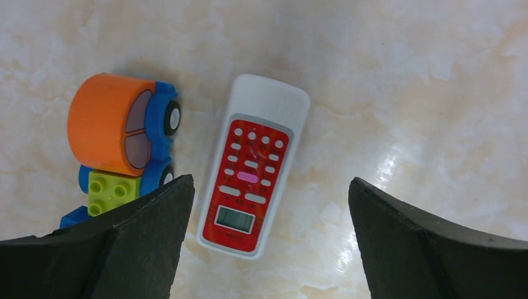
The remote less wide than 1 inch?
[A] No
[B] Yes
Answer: [A]
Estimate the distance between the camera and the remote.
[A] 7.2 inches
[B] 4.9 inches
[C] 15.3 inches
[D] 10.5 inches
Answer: [A]
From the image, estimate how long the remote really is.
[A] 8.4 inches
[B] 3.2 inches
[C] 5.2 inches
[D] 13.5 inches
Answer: [C]
